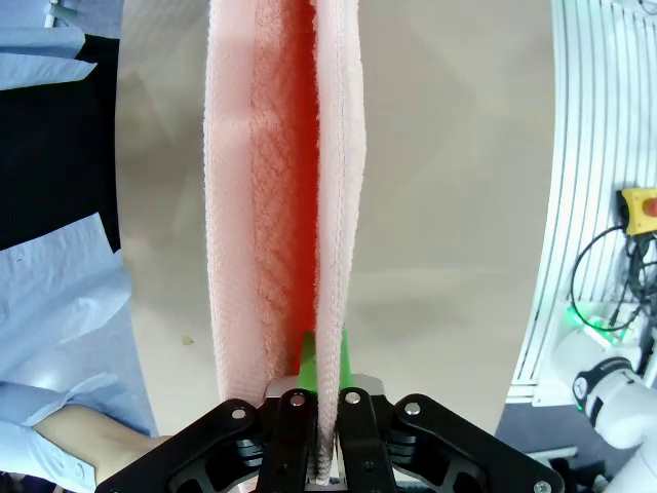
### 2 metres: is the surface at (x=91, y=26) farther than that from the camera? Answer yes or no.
No.

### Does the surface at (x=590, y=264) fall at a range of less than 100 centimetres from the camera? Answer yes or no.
Yes.

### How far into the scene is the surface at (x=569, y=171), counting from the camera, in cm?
54.0 centimetres.

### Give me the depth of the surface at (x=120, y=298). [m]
0.479 metres.

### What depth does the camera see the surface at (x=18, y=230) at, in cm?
32.4 centimetres.

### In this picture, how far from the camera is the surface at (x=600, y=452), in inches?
64.1 inches.

